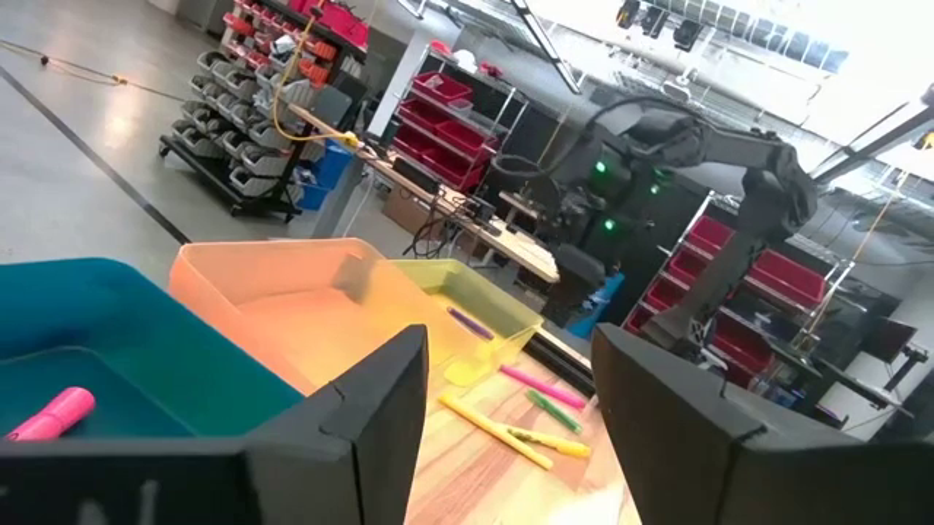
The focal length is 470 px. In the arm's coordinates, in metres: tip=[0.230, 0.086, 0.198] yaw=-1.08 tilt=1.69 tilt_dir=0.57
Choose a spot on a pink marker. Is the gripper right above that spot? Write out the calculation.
Pink marker: pixel (69, 407)
Going straight down, the gripper lands: below the image
Gap right in the image ≈ -0.153 m
Gap up in the image ≈ 0.130 m
Image right, in the arm's axes = (cos(yaw), sin(yaw)) = (cos(-1.08), sin(-1.08)) = (0.471, -0.882)
Image up, in the arm's axes = (-sin(yaw), cos(yaw)) = (0.882, 0.471)
Move = gap right × image right + gap up × image up = -0.153 × (0.471, -0.882) + 0.130 × (0.882, 0.471) = (0.043, 0.196) m
New position = tip + move = (0.230, 0.086) + (0.043, 0.196) = (0.273, 0.282) m
Length of the move = √(0.043² + 0.196²) = 0.201 m
Lined up (within 0.02 m)? 0.201 ≥ 0.02, so no
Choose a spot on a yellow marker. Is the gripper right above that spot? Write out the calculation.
Yellow marker: pixel (491, 428)
Going straight down, the gripper lands: below the image
Gap right in the image ≈ 0.124 m
Gap up in the image ≈ 0.346 m
Image right, in the arm's axes = (cos(yaw), sin(yaw)) = (cos(-1.08), sin(-1.08)) = (0.471, -0.882)
Image up, in the arm's axes = (-sin(yaw), cos(yaw)) = (0.882, 0.471)
Move = gap right × image right + gap up × image up = 0.124 × (0.471, -0.882) + 0.346 × (0.882, 0.471) = (0.364, 0.054) m
New position = tip + move = (0.230, 0.086) + (0.364, 0.054) = (0.594, 0.140) m
Length of the move = √(0.364² + 0.054²) = 0.368 m
Lined up (within 0.02 m)? 0.368 ≥ 0.02, so no
